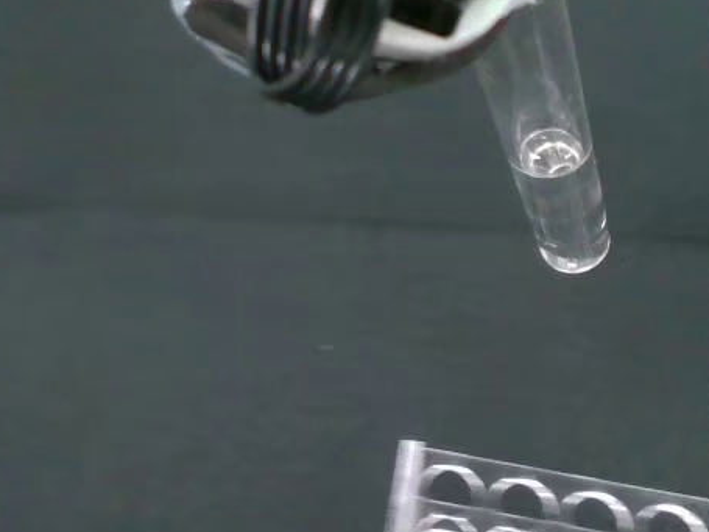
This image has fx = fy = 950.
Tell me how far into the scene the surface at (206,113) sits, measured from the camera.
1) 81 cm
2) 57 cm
2
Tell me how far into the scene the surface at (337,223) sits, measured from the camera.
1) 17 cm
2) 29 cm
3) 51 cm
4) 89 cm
3
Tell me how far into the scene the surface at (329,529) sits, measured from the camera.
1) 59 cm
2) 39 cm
2
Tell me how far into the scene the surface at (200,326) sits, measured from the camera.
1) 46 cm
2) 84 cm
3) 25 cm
1
